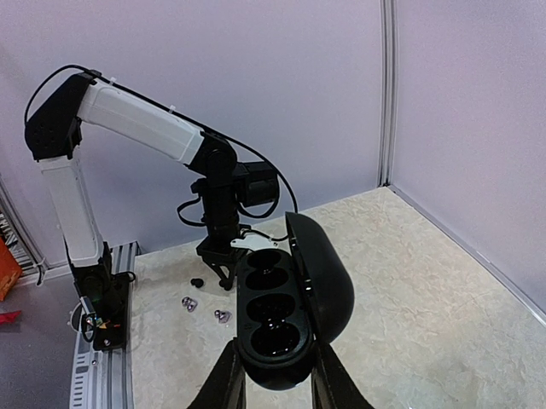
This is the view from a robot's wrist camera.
The depth of the spot at <245, 88> exceeds that of the spot at <48, 177> by 272mm.
The spot at <142, 222> is more remote from the camera than the spot at <284, 25> by 134mm.
Looking at the spot at <439, 238> and the spot at <194, 130>, the one further back is the spot at <439, 238>.
The camera sees the spot at <429, 236> at a depth of 599mm.
The actual distance between the spot at <142, 222> and the spot at <439, 238> is close to 717mm.
The straight-line distance between the spot at <245, 88> and the spot at <284, 25> is 168mm.
